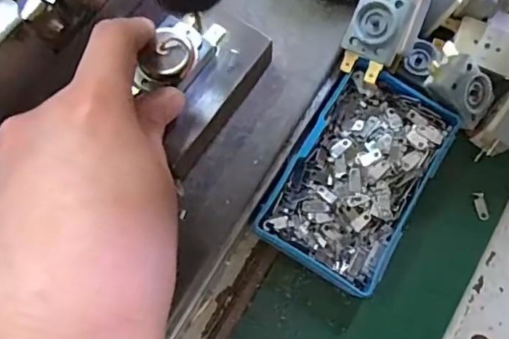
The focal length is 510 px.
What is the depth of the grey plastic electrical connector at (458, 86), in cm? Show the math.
Opposite edges: (438, 65), (485, 115)
Physical span ~ 4.0 cm
Apparent span = sqrt((485 - 438)**2 + (115 - 65)**2) = 69 px
Depth = focal length * physical span / apparent span = 510 * 4.0 / 69 = 29.6 cm
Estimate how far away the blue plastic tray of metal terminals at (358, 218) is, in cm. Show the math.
Opposite edges: (414, 87), (304, 267)
Physical span ~ 11.9 cm
Apparent span = sqrt((414 - 304)**2 + (267 - 87)**2) = 211 px
Depth = focal length * physical span / apparent span = 510 * 11.9 / 211 = 28.8 cm
